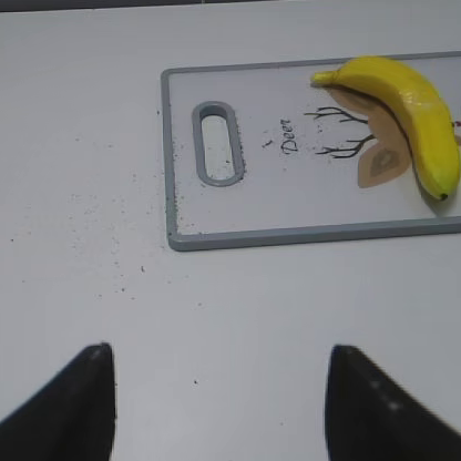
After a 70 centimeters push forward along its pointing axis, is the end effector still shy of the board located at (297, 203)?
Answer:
No
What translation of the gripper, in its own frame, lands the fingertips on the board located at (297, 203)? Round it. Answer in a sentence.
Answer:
Using the gripper's own axes, the move from the fingertips to the board located at (297, 203) is 3 inches to the right, 2 inches down and 13 inches forward.
